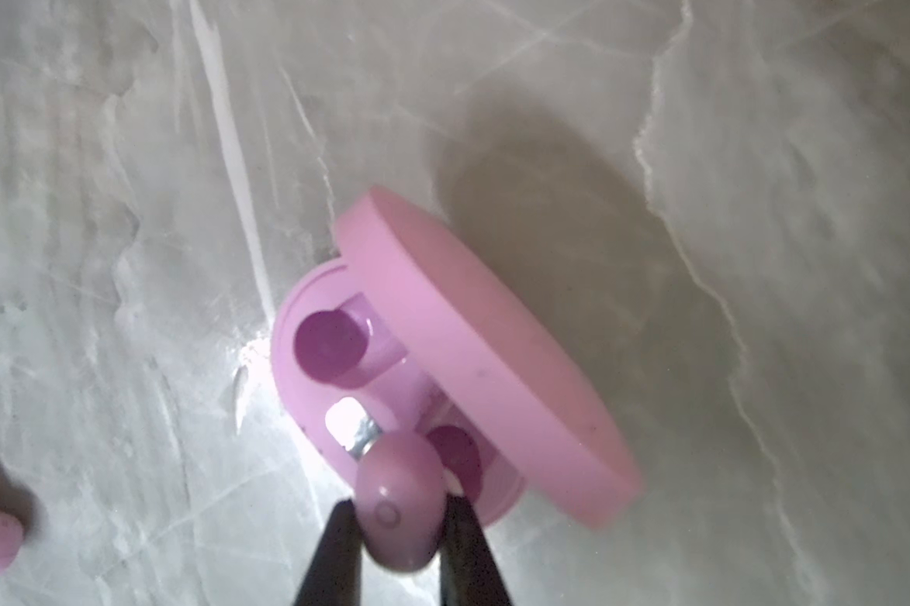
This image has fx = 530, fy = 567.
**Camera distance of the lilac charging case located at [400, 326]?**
2.7 in

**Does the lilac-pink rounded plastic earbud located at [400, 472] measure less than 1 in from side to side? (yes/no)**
yes

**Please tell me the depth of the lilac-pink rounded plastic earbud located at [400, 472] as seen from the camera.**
3.4 in

